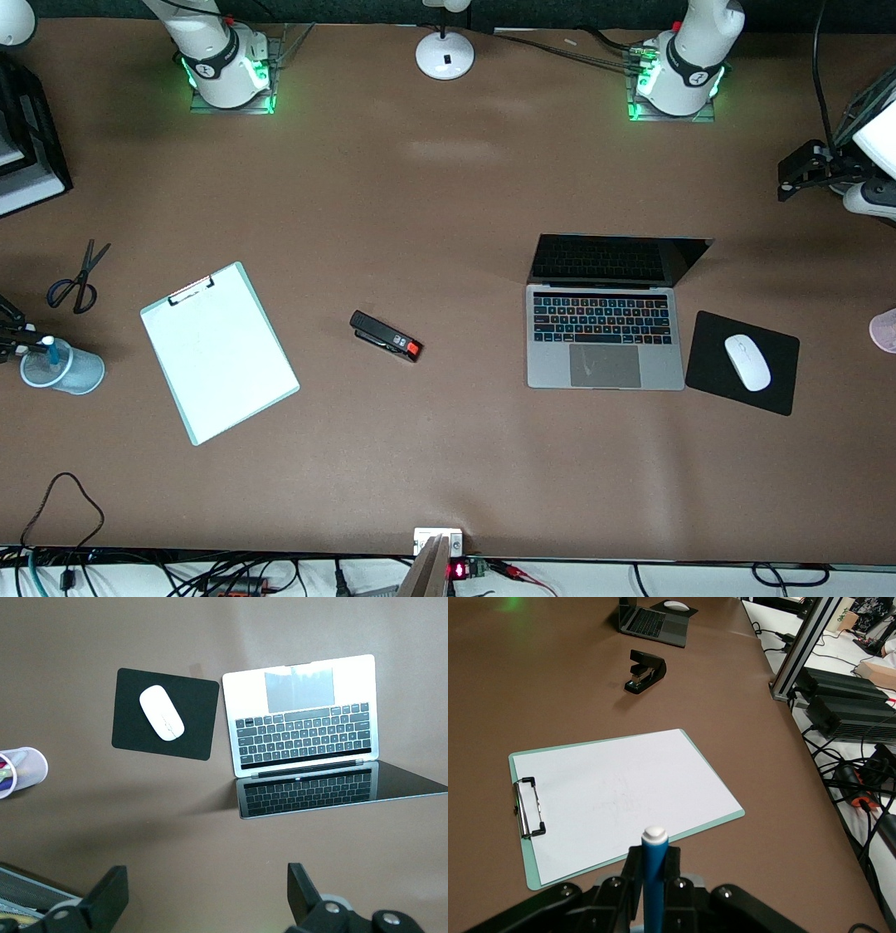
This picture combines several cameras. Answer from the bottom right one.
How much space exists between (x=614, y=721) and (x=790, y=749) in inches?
14.81

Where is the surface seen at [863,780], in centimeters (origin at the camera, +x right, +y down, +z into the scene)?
(36.5, 2.6, 51.5)

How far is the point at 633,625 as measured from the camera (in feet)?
2.929

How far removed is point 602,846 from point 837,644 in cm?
155.6

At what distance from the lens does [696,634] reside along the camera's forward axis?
100.1cm

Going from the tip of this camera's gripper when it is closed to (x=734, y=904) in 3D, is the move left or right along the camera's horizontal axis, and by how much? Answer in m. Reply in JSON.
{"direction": "right", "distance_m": 0.034}

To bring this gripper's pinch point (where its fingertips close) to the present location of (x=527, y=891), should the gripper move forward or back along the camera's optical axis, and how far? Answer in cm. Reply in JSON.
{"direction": "forward", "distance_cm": 12.2}

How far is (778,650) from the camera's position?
1068 millimetres

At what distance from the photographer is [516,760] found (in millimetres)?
403

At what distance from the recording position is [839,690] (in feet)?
2.493

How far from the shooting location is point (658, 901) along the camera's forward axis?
0.504 ft

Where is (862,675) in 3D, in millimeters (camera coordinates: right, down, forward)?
(744, -357, 1056)

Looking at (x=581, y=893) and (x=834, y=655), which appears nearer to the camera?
(x=581, y=893)

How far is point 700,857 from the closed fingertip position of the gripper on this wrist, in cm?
20.8

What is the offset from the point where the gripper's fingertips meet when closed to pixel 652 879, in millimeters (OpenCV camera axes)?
(-1, 3, -14)

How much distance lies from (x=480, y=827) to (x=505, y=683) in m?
0.337

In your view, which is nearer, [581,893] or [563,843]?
[581,893]

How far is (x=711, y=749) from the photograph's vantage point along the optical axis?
52.7cm

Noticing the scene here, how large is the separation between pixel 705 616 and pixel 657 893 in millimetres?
1289

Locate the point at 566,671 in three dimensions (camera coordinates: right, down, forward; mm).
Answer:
(-249, -221, 622)

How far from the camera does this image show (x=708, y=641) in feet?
3.189

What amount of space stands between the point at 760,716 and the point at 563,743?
17.89 inches

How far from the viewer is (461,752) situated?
394 millimetres

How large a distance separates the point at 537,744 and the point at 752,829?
1.204ft

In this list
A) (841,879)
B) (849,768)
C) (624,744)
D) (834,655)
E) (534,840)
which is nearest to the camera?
(534,840)

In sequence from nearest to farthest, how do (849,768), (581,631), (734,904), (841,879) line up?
(734,904) → (841,879) → (849,768) → (581,631)

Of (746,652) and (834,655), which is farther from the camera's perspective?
(834,655)
